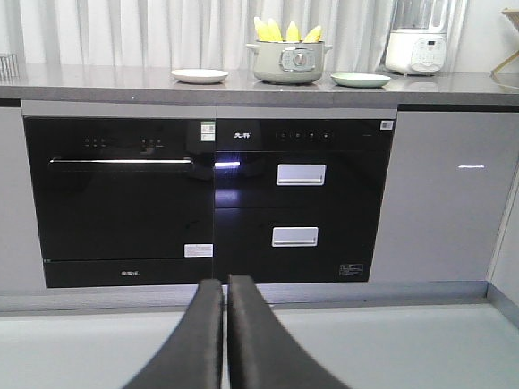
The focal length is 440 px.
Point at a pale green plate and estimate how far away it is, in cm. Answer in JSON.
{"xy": [360, 80], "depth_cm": 143.5}
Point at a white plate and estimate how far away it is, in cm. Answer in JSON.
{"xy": [199, 76], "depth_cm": 144.2}
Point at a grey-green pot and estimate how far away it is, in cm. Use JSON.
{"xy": [287, 63], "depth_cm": 143.0}
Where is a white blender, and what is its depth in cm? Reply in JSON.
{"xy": [416, 45], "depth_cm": 176.9}
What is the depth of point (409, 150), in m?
1.491
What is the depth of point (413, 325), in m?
1.616
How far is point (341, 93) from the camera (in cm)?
138.9
